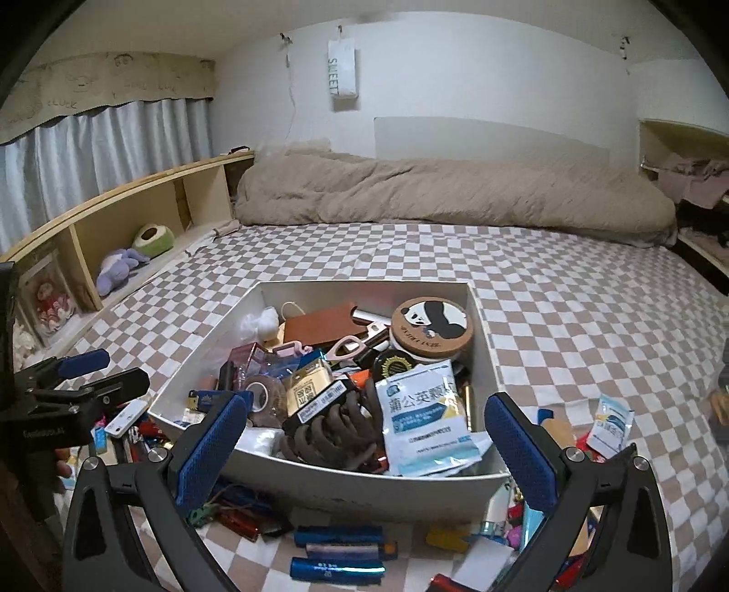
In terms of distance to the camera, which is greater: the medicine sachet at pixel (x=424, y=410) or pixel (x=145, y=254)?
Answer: pixel (x=145, y=254)
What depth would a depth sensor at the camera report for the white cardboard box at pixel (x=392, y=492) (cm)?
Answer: 16.2
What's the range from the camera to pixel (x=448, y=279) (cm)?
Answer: 58.8
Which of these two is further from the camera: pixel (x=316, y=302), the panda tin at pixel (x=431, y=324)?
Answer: pixel (x=316, y=302)
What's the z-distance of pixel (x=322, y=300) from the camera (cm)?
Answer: 39.4
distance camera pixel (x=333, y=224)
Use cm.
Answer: 98.1
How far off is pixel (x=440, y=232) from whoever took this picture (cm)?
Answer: 82.9
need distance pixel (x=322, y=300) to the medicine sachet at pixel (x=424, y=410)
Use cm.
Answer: 23.5
